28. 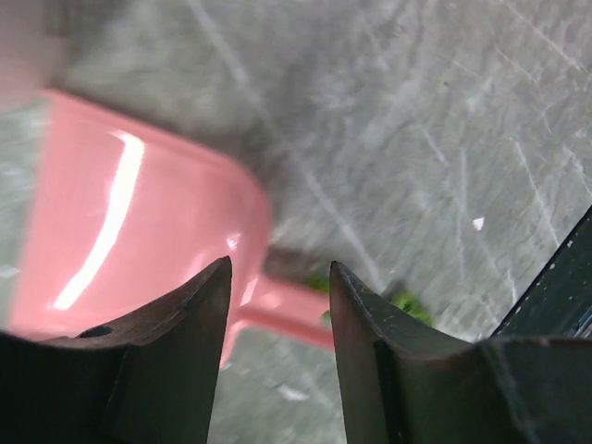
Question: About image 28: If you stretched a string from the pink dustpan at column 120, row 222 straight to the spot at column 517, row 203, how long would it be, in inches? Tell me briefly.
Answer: Close to 10.2 inches.

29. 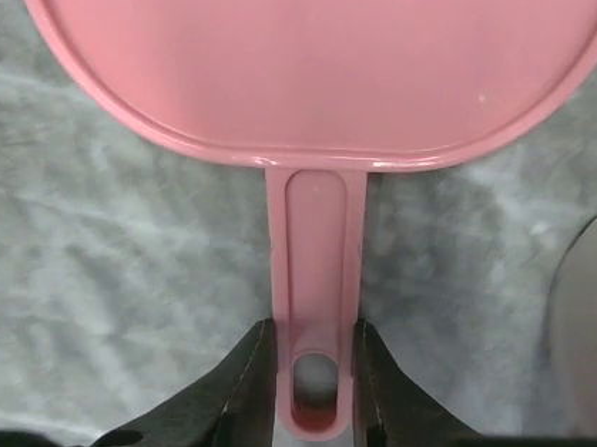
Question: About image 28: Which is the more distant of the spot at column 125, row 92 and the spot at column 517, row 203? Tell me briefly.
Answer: The spot at column 517, row 203 lies farther out.

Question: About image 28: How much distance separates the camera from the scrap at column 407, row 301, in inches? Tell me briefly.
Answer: Close to 9.7 inches.

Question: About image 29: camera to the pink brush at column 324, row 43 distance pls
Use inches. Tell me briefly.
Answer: Approximately 4.6 inches.

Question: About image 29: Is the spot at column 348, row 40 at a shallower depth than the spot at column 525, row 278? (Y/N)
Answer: Y

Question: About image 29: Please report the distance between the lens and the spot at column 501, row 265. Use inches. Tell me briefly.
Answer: Depth: 5.4 inches.

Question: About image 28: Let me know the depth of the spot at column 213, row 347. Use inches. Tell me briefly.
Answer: Approximately 4.6 inches.

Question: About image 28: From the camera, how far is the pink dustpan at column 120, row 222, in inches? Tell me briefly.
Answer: 8.0 inches or so.

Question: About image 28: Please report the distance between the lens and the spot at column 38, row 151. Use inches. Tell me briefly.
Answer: The camera is 7.3 inches from the spot at column 38, row 151.

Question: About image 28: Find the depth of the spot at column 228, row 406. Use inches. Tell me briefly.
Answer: Around 9.9 inches.

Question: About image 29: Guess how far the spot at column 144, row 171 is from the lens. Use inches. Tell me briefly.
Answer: Its depth is about 5.5 inches.

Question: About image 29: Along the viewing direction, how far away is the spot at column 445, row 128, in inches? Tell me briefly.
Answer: Close to 4.8 inches.

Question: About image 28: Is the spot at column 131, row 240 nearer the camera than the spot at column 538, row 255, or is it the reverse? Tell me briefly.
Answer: Pretty sure it's the spot at column 131, row 240.

